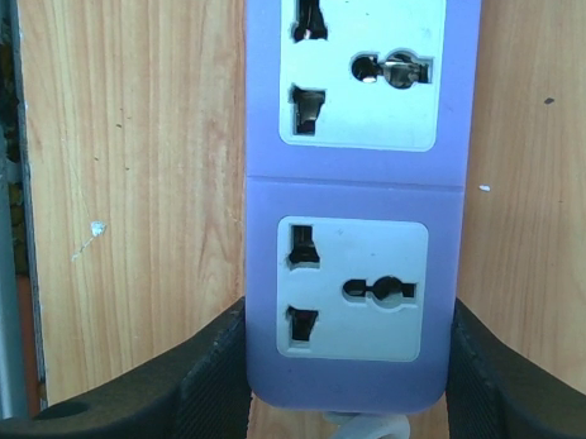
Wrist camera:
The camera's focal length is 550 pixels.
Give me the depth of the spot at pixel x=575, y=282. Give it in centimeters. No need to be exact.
I'd say 15 cm.
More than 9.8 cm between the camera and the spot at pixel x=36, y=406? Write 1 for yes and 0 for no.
1
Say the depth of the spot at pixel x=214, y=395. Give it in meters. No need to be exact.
Estimated at 0.11 m.
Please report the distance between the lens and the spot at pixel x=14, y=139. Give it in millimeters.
Close to 172 mm.
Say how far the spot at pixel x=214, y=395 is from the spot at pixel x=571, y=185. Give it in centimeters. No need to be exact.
Just about 11 cm.
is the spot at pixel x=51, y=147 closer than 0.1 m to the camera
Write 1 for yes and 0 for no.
0
